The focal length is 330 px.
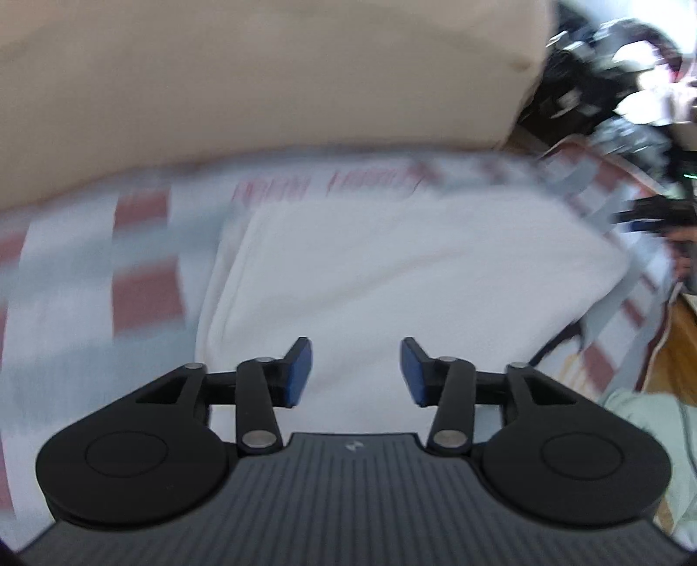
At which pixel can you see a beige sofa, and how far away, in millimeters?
[261, 73], 359 millimeters

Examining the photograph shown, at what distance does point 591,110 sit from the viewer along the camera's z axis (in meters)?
0.583

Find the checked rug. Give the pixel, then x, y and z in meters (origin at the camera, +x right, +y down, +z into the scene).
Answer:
(139, 300), at (-0.193, 0.022, 0.257)

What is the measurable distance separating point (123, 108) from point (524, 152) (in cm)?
91.8

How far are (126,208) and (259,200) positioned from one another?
175mm

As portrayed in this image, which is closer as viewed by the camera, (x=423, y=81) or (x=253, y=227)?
(x=253, y=227)

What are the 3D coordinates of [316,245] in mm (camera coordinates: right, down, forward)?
(-34, -32, 341)

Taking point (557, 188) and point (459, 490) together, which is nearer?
point (459, 490)

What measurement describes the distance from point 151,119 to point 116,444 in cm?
41.0

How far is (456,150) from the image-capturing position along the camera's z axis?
2.132 feet

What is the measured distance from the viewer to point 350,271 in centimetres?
31.9

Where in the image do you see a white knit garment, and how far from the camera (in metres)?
[392,278], 0.322 metres

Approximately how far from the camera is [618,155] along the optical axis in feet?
1.896

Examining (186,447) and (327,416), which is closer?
(186,447)

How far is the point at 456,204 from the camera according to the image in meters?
0.463

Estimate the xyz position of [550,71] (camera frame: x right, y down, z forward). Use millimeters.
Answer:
(506, -519, 592)

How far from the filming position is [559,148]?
0.693m

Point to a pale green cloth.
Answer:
(644, 418)

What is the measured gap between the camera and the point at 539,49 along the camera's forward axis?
0.500m

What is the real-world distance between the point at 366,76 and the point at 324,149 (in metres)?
0.137

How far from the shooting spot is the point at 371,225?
0.379 m
